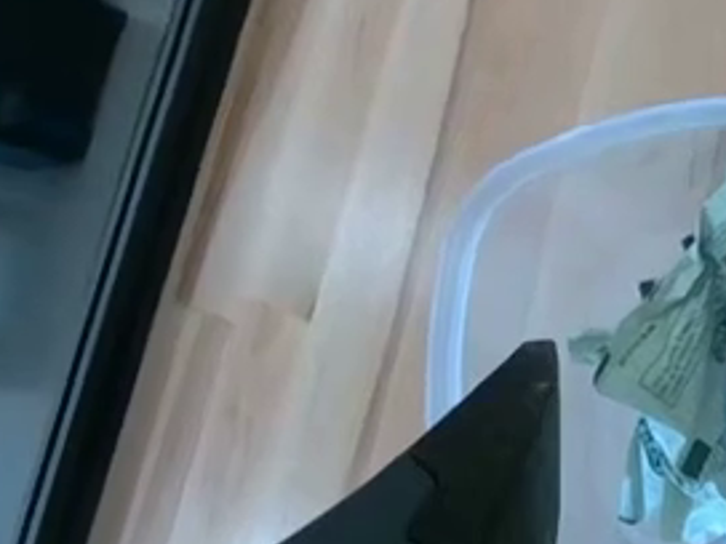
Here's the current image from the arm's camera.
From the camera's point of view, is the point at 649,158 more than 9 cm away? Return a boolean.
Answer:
true
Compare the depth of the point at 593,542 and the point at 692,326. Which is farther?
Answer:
the point at 593,542
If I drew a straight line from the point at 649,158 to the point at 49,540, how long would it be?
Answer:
27.9 cm
